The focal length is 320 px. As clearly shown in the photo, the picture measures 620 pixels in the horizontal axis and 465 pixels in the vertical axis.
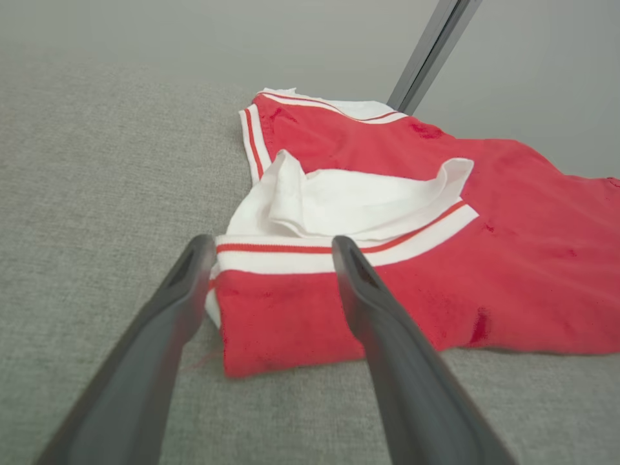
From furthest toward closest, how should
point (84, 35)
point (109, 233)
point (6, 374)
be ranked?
1. point (84, 35)
2. point (109, 233)
3. point (6, 374)

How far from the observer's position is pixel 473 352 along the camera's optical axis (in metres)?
0.153

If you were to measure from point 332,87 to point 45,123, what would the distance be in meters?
0.502

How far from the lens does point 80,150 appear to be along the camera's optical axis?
0.539 feet

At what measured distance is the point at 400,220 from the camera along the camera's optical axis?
0.180 meters

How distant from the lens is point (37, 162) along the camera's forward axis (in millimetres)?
149

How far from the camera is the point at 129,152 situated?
0.175 meters

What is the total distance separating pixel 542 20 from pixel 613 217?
42.3cm

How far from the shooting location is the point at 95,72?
234mm

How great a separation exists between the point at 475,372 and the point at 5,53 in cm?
39.2

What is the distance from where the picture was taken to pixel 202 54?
0.522 m

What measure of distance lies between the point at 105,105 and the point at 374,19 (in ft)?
1.532

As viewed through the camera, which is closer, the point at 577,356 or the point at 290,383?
the point at 290,383

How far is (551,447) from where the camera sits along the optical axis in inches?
5.32

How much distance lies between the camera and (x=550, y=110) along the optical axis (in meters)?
0.640

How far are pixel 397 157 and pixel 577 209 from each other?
6.32 inches

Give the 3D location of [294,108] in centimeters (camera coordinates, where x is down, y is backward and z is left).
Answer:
(-10.0, -25.1, 1.2)

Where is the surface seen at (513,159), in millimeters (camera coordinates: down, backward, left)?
(-69, -306, -192)

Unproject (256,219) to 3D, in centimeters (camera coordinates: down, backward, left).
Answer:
(-0.6, -15.2, 2.6)

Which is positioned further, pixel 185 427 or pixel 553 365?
pixel 553 365

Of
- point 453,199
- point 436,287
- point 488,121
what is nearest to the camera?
point 436,287

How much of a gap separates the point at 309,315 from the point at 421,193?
110 mm

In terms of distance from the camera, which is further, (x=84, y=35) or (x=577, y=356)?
(x=84, y=35)
